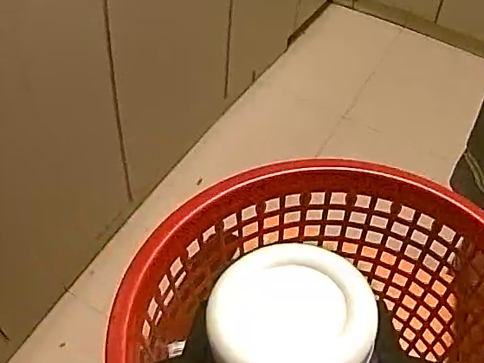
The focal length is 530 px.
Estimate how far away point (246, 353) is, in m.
0.084
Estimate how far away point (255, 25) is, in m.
1.316
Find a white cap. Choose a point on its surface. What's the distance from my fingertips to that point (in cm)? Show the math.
Where the fingertips would meet: at (291, 317), depth ≈ 13.1 cm
White cap: at (293, 312), depth ≈ 8.9 cm
Ahead = object depth - fingertip depth = 8.9 - 13.1 = -4.2 cm
Right of the fingertips ≈ 0.1 cm
Down from the fingertips ≈ -1.2 cm
Total distance = √(ahead² + right² + down²) = √((-4.2)² + 0.1² + (-1.2)²) = 4.4 cm
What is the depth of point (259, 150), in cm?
132.6
